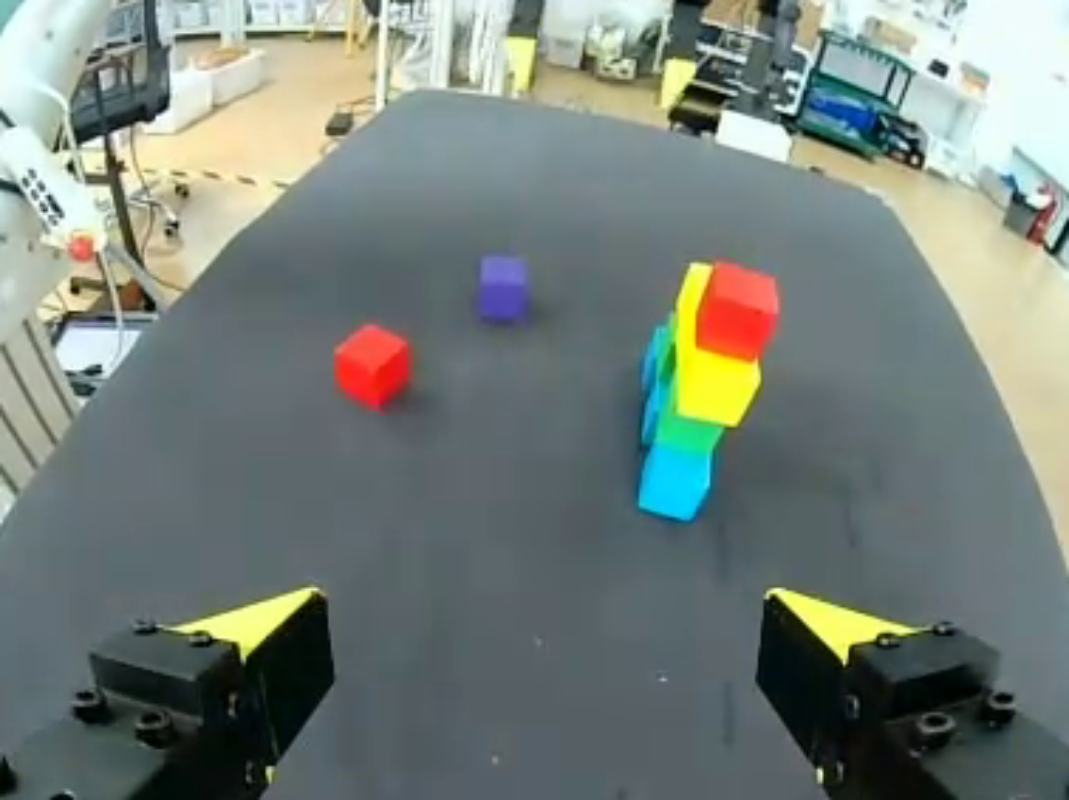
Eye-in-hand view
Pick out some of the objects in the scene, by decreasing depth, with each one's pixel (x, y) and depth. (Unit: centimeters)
- cardboard box: [900, 40]; 346.1 cm
- trash can: [1027, 216]; 322.4 cm
- purple cube: [501, 281]; 38.0 cm
- red cube: [371, 366]; 30.7 cm
- blue cube: [674, 481]; 29.1 cm
- green cube: [680, 433]; 29.0 cm
- yellow cube: [711, 388]; 26.4 cm
- red cube: [739, 309]; 24.9 cm

